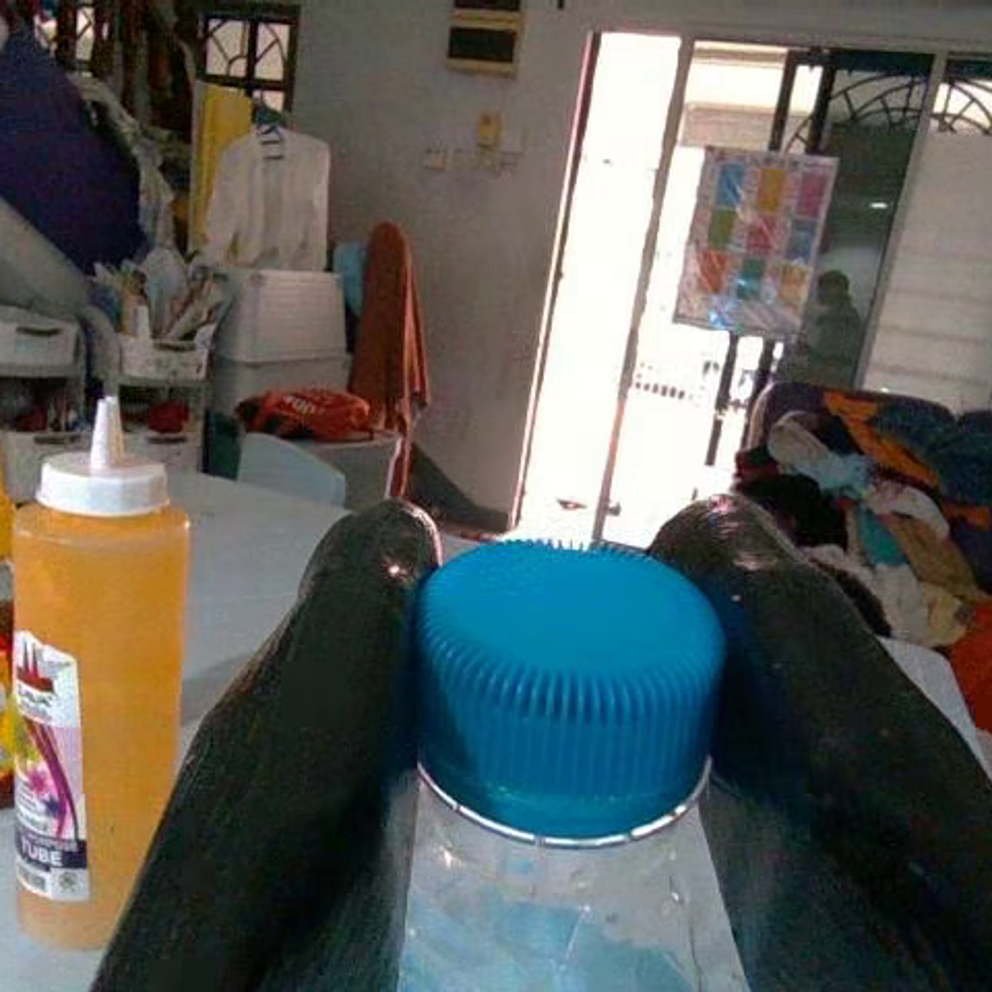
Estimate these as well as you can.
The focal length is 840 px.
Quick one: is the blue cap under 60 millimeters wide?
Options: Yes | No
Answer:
Yes
